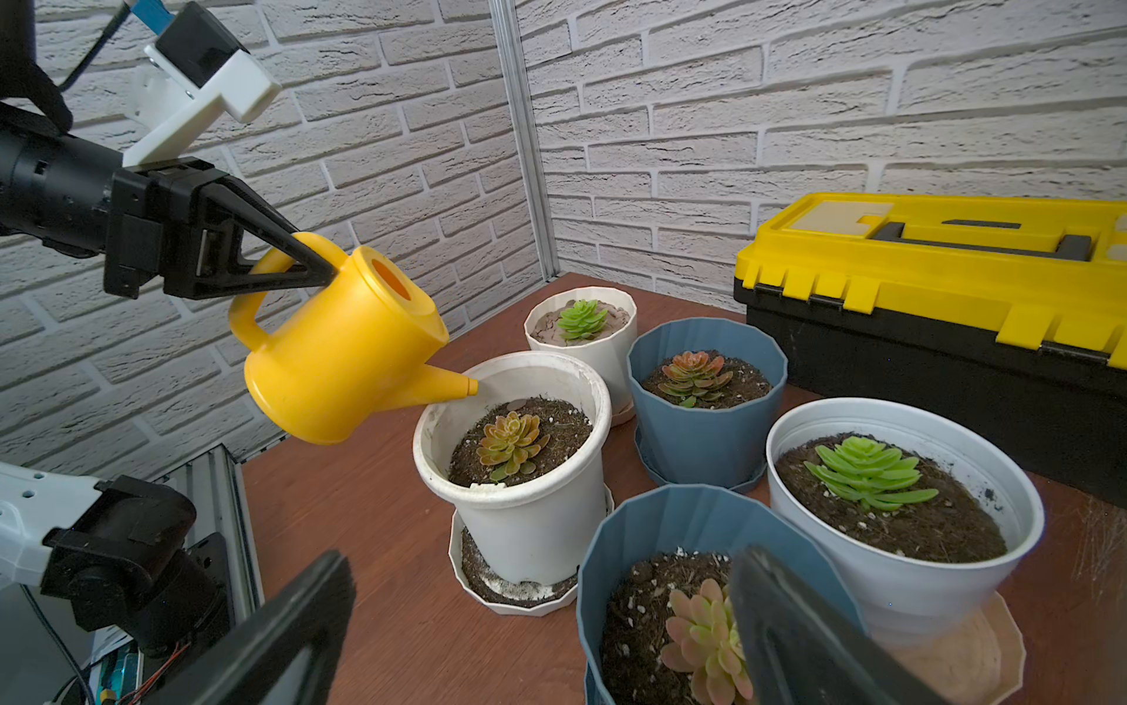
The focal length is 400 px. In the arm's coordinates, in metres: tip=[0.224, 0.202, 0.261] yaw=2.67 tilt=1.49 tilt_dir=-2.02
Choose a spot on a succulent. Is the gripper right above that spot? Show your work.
Succulent: pixel (509, 443)
Spot straight below the gripper: below the image
Offset right in the image ≈ -0.066 m
Offset up in the image ≈ 0.201 m
Image right, in the arm's axes = (cos(yaw), sin(yaw)) = (cos(2.67), sin(2.67)) = (-0.891, 0.454)
Image up, in the arm's axes = (-sin(yaw), cos(yaw)) = (-0.454, -0.891)
Move = offset right × image right + offset up × image up = -0.066 × (-0.891, 0.454) + 0.201 × (-0.454, -0.891) = (-0.032, -0.209) m
Target = tip + move = (0.224, 0.202) + (-0.032, -0.209) = (0.192, -0.007) m
Length of the move = √((-0.032)² + (-0.209)²) = 0.211 m
Lined up (within 0.02 m)? 0.211 ≥ 0.02, so no
